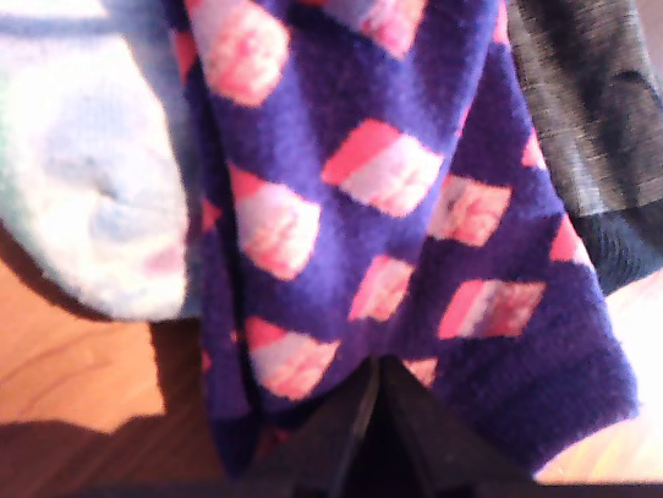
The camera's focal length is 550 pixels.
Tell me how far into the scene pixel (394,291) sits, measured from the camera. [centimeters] The camera is 11.5 centimeters from pixel (394,291).
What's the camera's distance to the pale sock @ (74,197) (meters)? Its depth is about 0.097 meters.
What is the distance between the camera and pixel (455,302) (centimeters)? Pixel (455,302) sits about 12.0 centimeters away.
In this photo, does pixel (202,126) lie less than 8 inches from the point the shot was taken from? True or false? true
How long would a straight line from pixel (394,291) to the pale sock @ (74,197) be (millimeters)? About 62 millimeters.
